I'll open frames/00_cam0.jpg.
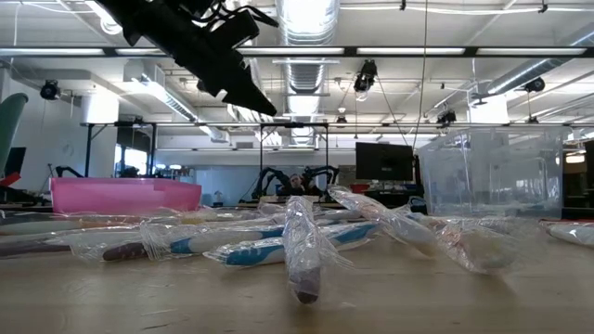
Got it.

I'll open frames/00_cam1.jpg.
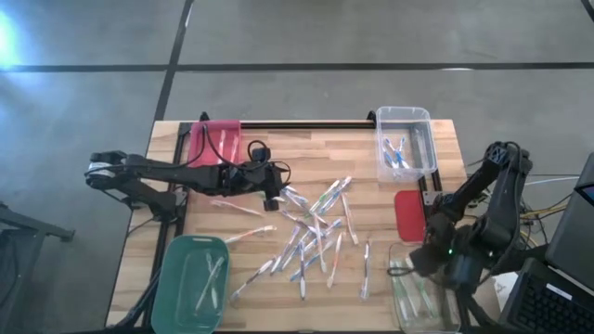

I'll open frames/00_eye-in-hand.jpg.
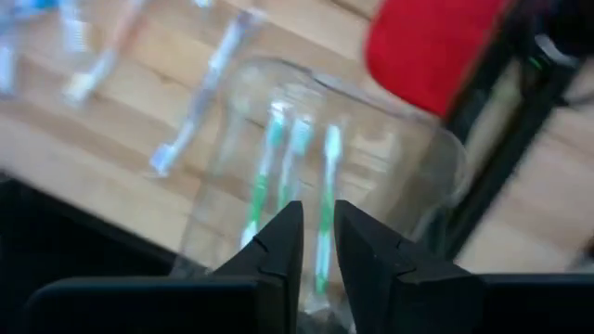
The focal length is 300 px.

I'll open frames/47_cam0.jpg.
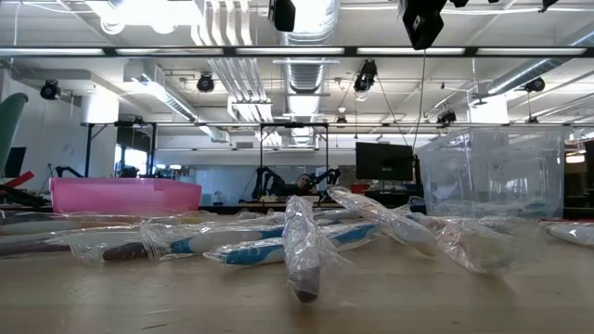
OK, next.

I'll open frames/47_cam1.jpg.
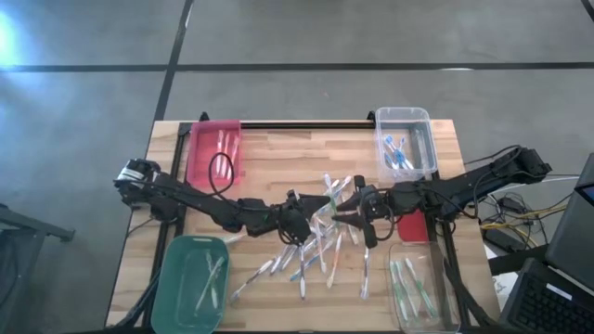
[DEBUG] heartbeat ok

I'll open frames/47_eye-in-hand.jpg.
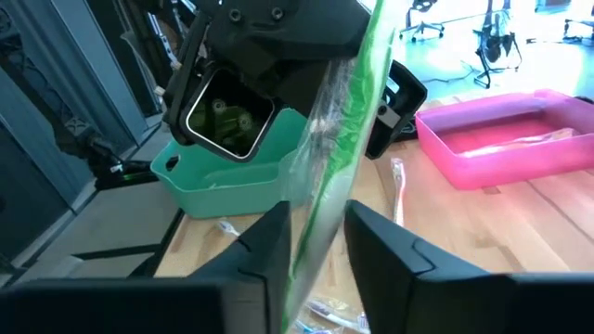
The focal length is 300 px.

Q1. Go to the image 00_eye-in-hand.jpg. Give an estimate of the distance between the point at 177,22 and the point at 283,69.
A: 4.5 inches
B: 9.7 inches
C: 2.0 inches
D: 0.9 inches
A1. A

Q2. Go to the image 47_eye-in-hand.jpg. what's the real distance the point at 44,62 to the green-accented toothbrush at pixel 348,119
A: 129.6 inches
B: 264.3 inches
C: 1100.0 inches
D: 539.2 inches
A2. A

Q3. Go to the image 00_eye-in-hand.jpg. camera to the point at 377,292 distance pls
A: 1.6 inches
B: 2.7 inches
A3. B

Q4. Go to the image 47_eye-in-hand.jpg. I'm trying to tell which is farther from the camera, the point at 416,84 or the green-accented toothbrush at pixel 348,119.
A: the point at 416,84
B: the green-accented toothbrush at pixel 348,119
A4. A

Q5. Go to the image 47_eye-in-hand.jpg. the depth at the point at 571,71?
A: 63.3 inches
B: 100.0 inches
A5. B

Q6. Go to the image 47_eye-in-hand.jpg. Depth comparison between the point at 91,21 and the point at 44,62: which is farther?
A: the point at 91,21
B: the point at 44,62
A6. A

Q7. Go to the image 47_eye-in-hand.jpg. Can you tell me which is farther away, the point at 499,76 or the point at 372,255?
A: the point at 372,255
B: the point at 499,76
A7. B

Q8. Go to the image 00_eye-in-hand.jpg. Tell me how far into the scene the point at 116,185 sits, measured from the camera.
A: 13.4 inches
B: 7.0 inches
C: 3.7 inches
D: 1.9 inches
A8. A

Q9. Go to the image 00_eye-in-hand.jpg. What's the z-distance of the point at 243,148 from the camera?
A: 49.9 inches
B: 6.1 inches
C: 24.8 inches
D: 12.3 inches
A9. D

